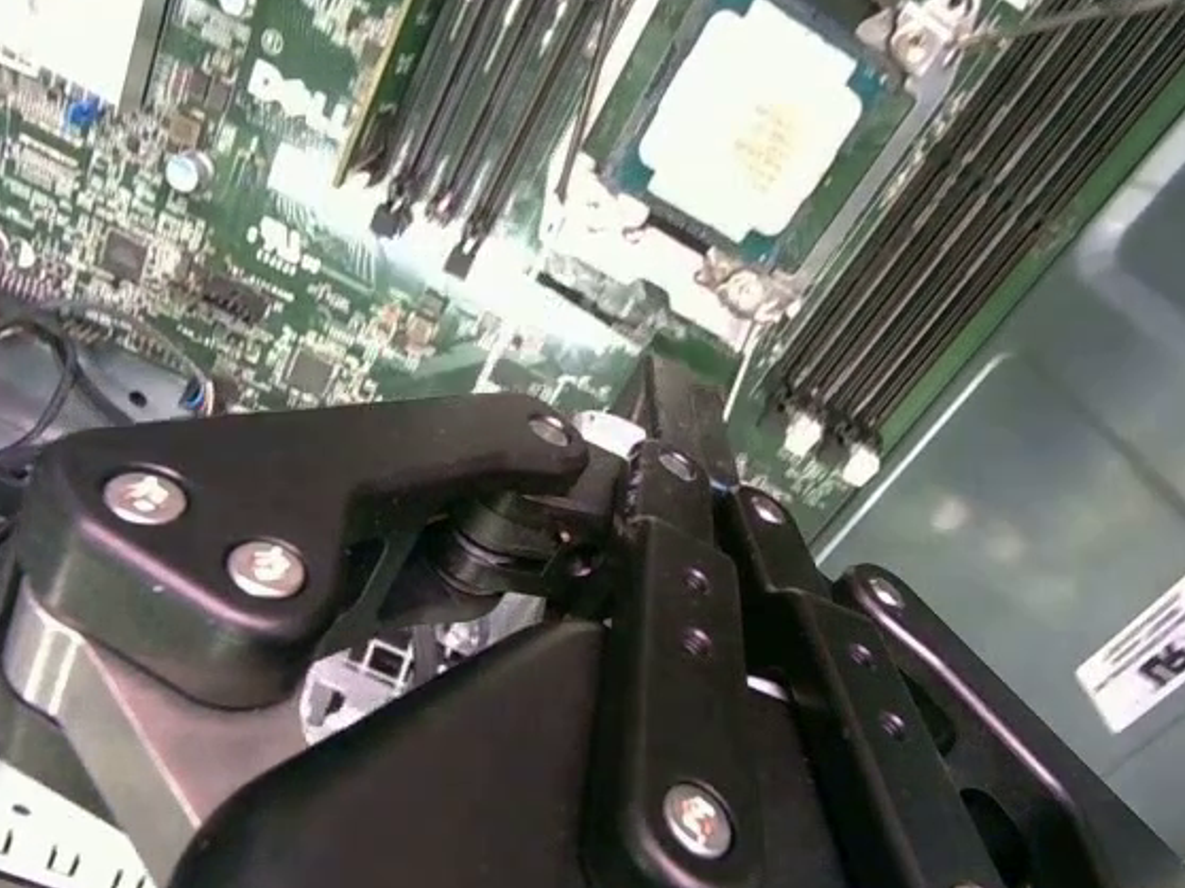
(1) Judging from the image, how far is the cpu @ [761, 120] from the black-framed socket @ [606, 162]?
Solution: 4 centimeters
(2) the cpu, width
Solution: 4 centimeters
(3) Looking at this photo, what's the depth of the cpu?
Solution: 20 centimeters
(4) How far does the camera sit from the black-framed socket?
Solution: 21 centimeters
